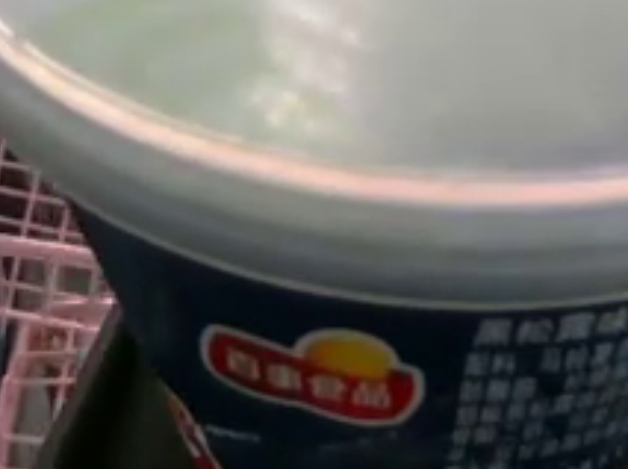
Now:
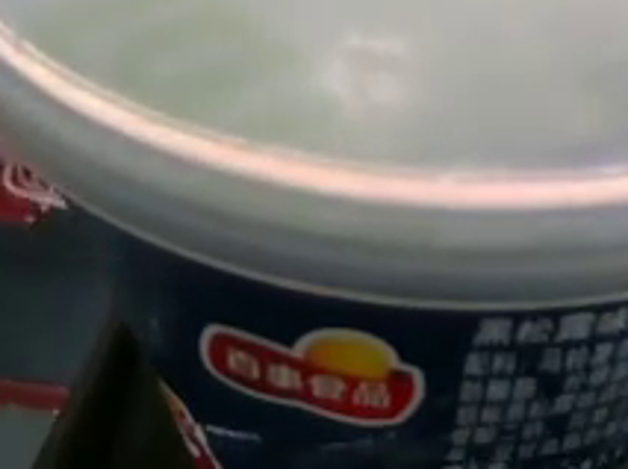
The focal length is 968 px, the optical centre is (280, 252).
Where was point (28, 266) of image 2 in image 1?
out of view
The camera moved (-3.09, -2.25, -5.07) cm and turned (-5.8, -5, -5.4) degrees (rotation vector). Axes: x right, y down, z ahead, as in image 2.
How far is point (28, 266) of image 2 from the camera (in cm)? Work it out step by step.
Match in image 1: out of view, so can't triangulate
Depth ≈ 116.1 cm
